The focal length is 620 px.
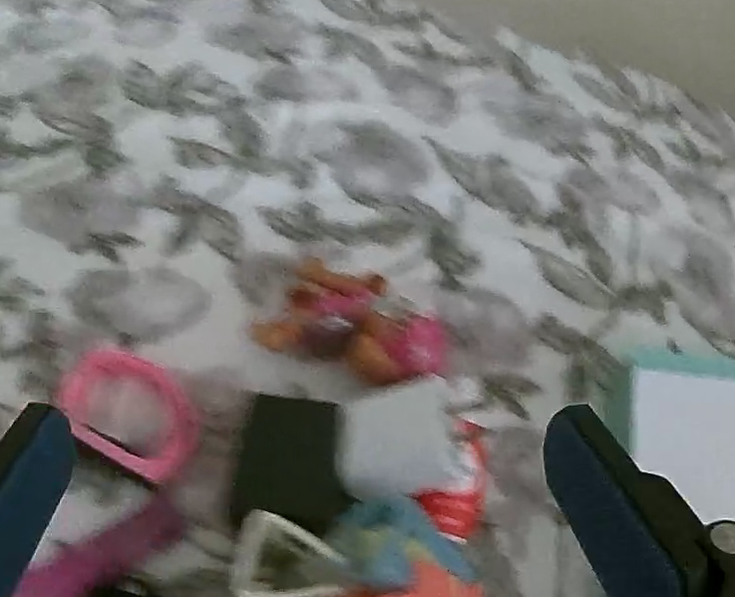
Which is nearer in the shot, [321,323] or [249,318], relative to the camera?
[321,323]

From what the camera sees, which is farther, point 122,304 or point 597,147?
point 597,147

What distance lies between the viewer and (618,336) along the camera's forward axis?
0.996 ft

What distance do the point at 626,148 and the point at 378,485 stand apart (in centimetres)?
29.3

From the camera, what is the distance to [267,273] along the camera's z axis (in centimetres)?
29.7

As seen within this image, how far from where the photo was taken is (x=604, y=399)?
28.2 cm

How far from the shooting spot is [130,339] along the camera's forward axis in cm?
26.7

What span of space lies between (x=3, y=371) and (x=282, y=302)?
0.137 meters

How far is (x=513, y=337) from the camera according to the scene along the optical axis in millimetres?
295

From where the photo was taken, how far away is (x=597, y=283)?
31.9 cm

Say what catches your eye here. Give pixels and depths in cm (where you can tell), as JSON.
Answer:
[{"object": "black box", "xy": [288, 459], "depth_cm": 22.3}, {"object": "pink ring", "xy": [129, 425]}, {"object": "doll", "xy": [358, 330], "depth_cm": 25.8}, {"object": "red-and-white tube", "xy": [458, 489], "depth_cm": 23.3}]

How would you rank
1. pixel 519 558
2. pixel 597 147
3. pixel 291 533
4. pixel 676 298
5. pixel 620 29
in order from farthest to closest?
pixel 620 29 > pixel 597 147 > pixel 676 298 > pixel 519 558 > pixel 291 533

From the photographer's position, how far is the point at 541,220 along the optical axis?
1.106 ft

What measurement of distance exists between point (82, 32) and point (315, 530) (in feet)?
1.257

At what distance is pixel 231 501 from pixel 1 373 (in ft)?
0.425

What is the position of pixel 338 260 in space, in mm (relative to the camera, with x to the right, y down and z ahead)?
(-14, -19, 306)

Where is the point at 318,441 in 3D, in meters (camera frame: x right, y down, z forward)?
(-0.018, 0.054, 0.229)

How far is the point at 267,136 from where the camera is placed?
1.134ft
